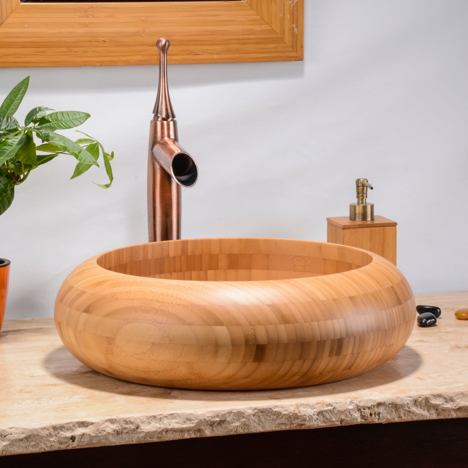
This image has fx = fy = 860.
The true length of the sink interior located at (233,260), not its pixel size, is 36.3 centimetres.
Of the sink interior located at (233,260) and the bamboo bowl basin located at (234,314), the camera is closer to the bamboo bowl basin.
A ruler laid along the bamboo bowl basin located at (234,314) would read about 37.0 centimetres.
